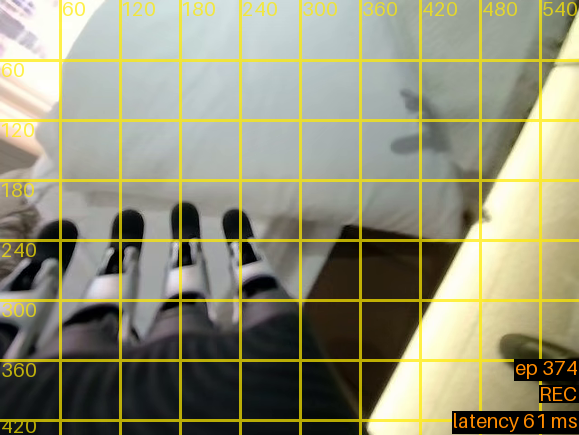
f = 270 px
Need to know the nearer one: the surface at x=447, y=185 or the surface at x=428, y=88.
surface at x=447, y=185

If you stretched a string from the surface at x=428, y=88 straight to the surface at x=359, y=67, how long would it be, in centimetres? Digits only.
14.3

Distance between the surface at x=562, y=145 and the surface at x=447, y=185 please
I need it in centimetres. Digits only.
17.8

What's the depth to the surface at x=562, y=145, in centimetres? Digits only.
34.0

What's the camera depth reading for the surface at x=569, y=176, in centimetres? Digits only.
33.3

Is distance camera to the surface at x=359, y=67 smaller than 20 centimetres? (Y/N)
N

